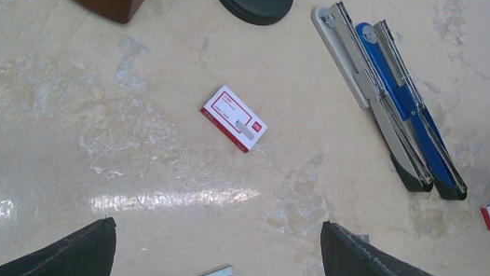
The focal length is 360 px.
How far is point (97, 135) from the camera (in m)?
0.337
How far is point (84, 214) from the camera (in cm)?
31.9
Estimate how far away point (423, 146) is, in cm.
51.7
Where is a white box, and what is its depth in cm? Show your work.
Position in the image: (238, 123)
Opposite edges: (212, 97), (257, 140)
Span in the image = √((257 − 212)² + (140 − 97)²) = 62 px
True span ≈ 6.7 cm
Depth = focal length × true span ÷ span in the image = 360 × 6.7 ÷ 62 = 38.9 cm
